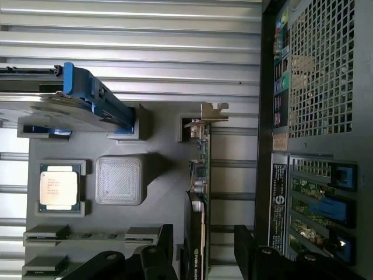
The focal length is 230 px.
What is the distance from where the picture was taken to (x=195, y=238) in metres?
0.196

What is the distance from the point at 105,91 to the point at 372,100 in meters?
0.158

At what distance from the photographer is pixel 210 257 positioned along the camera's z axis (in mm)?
276

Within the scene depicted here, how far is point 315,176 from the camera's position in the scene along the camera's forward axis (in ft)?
0.686

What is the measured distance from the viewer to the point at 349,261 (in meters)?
0.128

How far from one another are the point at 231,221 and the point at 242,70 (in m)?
0.186

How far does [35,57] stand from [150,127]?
0.561 ft

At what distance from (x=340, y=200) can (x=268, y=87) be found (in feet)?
0.524

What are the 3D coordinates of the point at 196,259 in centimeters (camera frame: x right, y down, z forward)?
(0.9, 10.0, 19.7)

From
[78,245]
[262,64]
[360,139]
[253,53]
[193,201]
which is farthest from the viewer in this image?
[253,53]

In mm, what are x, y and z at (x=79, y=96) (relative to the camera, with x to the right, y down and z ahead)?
(-56, -25, 122)

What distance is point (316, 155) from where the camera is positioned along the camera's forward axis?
0.171 meters

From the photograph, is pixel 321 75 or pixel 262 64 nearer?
pixel 321 75

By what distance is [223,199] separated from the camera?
27.9 centimetres

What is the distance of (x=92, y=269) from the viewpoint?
0.284 ft

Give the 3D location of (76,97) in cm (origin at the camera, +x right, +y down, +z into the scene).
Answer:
(-5.8, -2.4, 12.1)

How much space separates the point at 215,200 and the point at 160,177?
72 mm

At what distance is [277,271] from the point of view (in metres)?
0.090

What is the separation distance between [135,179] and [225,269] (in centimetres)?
21.0

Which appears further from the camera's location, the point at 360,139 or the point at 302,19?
the point at 302,19

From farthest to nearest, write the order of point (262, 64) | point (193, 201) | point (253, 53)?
point (253, 53)
point (262, 64)
point (193, 201)

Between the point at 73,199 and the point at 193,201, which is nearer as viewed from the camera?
the point at 193,201

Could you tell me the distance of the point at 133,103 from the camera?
238 mm
